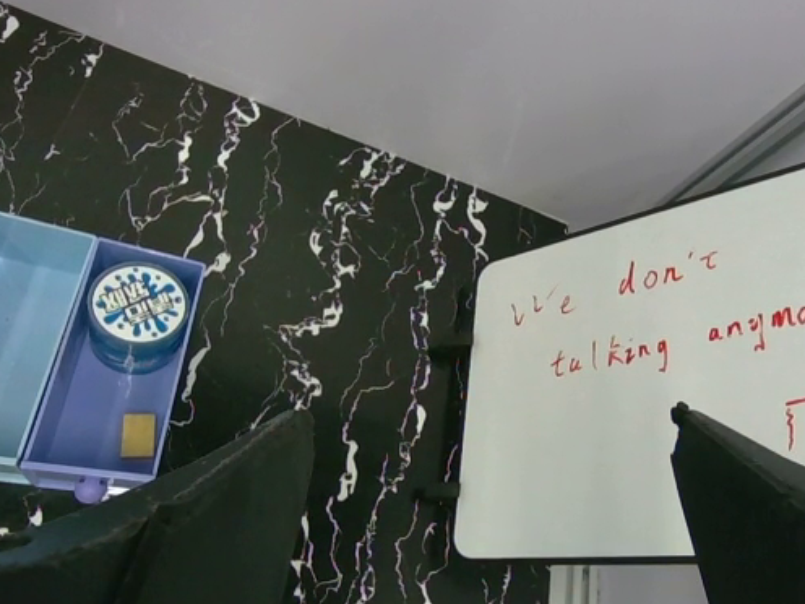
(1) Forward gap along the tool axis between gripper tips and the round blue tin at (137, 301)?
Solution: 230 mm
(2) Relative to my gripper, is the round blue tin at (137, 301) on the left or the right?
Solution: left
